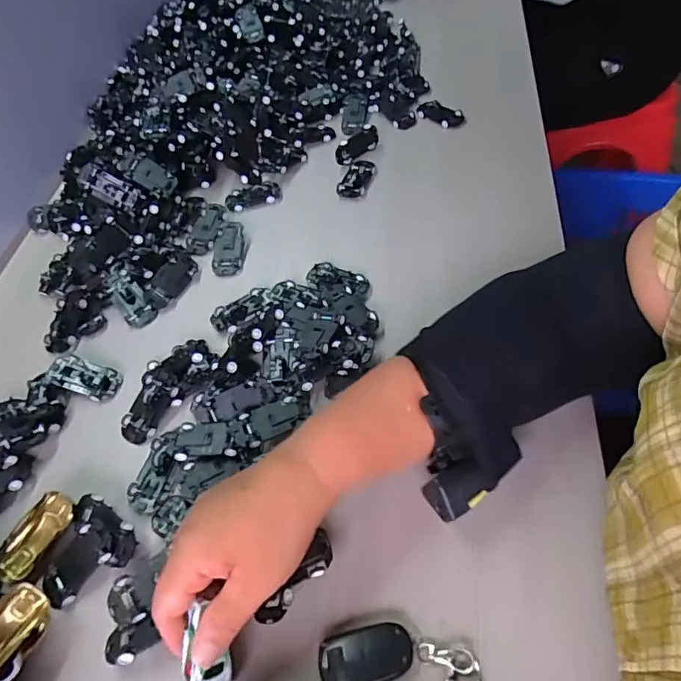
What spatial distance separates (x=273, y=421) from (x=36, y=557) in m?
0.196

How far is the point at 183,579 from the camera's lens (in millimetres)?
306

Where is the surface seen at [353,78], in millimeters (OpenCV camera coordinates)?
(19, -377, 719)

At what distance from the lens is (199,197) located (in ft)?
2.030

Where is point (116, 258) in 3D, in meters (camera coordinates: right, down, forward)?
(-0.244, -0.092, 0.566)

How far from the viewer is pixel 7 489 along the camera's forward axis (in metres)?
0.427

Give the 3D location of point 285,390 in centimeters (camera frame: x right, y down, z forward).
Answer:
(-4.7, 4.2, 44.9)

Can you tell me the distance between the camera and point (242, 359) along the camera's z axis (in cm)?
46.7

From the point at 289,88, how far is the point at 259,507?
584 mm

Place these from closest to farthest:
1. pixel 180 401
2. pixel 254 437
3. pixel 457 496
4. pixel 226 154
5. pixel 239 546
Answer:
pixel 239 546, pixel 457 496, pixel 254 437, pixel 180 401, pixel 226 154

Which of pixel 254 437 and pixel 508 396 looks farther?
pixel 254 437

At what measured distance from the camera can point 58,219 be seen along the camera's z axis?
60.9cm

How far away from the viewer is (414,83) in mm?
695

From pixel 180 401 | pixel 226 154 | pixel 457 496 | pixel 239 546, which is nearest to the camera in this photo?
pixel 239 546

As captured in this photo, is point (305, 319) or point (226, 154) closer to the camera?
point (305, 319)

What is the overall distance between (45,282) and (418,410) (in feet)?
1.440

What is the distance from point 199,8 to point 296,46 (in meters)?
0.164

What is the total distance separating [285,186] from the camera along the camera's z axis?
0.614 m

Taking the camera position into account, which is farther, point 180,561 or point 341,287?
point 341,287

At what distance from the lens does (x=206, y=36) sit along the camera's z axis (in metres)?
0.739

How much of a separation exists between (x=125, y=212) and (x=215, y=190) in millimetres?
107

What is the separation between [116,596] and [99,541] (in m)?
0.042

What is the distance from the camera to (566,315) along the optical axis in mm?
386
